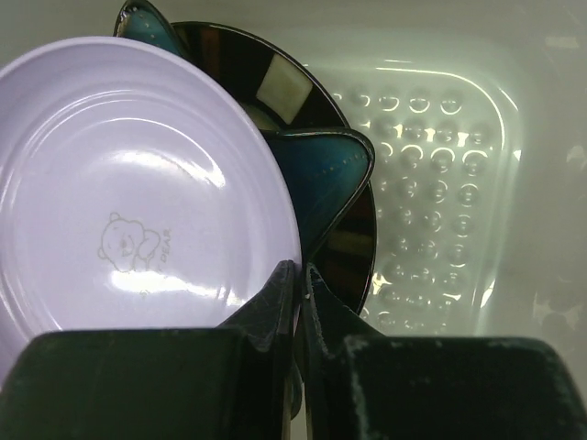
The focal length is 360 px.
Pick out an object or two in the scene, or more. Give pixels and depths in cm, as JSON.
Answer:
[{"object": "blue star-shaped plate", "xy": [323, 174], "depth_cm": 16.1}, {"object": "dark plate", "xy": [275, 73], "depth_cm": 18.1}]

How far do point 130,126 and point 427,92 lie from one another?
0.167m

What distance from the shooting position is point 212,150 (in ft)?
0.570

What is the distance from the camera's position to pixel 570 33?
0.187m

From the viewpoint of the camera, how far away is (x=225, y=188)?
0.581ft

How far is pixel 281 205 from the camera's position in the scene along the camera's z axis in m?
0.137

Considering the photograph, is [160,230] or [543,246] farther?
[543,246]

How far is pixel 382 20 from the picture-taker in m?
0.197

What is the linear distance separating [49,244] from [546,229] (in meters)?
0.280

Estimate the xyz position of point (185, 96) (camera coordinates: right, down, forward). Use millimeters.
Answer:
(-53, -60, 166)

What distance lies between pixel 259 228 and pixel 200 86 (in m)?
0.068

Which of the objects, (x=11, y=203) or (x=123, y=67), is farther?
(x=11, y=203)

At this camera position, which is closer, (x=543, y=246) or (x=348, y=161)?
(x=348, y=161)

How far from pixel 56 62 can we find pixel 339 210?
0.482 ft

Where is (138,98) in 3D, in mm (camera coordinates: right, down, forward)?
(-80, -63, 178)

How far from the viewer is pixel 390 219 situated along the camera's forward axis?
22.9 cm

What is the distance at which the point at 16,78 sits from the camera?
0.545 ft

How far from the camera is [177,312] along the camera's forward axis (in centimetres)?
18.9
